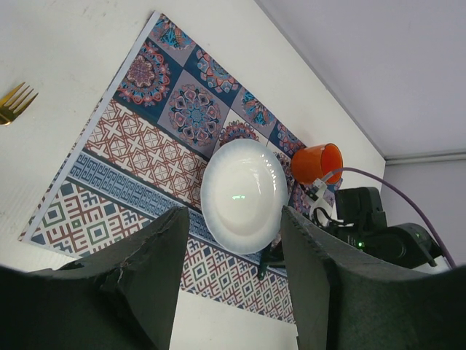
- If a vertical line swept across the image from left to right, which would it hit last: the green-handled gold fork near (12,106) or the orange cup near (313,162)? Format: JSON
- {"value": "the orange cup"}
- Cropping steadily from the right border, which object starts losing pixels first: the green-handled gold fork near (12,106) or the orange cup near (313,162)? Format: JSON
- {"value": "the orange cup"}
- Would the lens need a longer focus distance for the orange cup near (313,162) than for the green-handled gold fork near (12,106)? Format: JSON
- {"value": "yes"}
